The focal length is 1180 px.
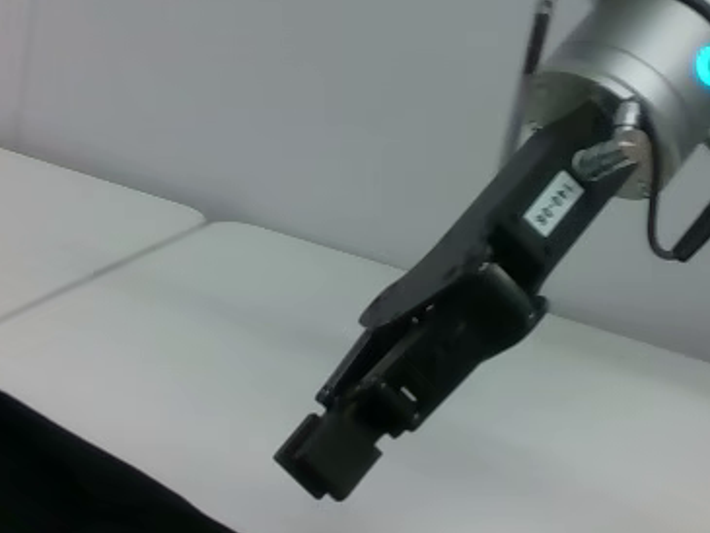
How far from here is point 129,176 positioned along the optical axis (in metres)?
0.896

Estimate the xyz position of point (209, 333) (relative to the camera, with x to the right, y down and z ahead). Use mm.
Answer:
(-81, 37, 661)

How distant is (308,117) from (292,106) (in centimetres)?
1.4

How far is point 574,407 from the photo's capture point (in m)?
0.674

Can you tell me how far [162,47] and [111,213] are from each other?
13.4 cm

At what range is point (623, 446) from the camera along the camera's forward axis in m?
0.638

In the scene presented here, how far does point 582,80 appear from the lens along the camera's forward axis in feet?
1.406

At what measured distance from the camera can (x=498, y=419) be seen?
2.089 ft

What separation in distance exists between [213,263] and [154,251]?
0.039 meters

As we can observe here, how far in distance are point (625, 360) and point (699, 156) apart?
14.5 cm

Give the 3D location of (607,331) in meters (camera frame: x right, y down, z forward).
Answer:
(0.173, 0.044, 0.822)

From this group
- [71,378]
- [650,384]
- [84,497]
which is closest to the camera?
[84,497]

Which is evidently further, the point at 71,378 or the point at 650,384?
the point at 650,384

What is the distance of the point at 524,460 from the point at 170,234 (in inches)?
12.49

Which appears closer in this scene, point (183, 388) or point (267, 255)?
point (183, 388)

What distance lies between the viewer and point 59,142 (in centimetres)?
91.0

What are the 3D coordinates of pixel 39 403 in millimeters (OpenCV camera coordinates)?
(-144, 62, 543)

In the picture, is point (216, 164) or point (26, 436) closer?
point (26, 436)

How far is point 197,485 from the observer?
1.656 ft

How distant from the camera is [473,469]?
57.4 centimetres

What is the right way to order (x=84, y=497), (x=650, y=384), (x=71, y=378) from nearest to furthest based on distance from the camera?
(x=84, y=497), (x=71, y=378), (x=650, y=384)

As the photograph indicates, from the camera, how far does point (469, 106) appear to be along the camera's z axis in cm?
81.0

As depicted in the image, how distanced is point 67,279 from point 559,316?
0.343m
